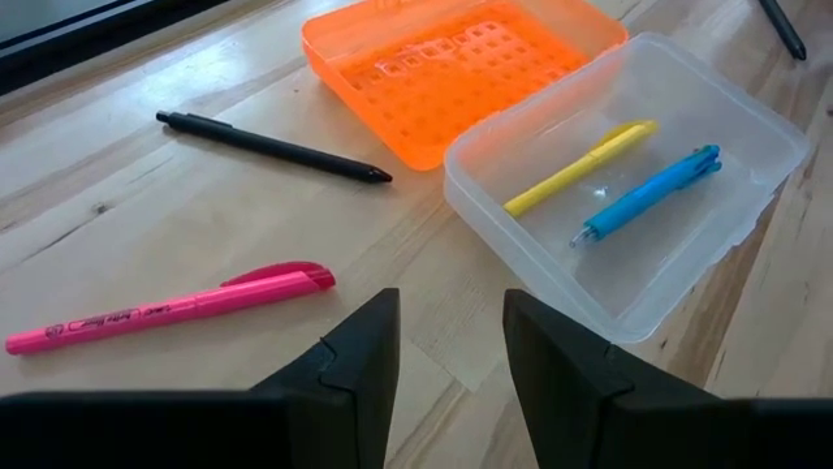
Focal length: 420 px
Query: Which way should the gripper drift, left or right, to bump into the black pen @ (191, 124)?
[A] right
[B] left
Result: [B]
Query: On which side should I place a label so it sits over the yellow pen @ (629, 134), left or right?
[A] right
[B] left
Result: [A]
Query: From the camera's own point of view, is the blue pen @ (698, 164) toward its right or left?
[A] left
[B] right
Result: [B]
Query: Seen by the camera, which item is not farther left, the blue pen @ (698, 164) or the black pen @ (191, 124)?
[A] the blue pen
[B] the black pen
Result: [A]
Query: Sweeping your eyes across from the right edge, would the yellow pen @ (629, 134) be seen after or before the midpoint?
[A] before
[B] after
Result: [A]
